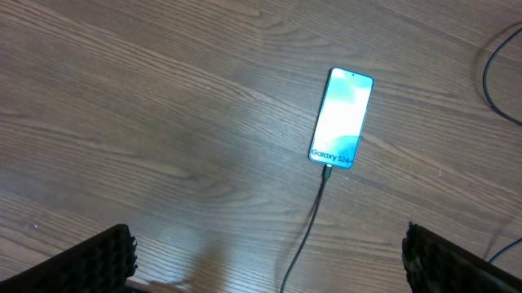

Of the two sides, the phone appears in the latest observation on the right.
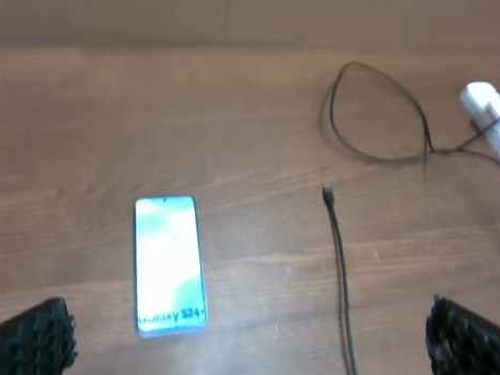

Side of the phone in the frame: left.
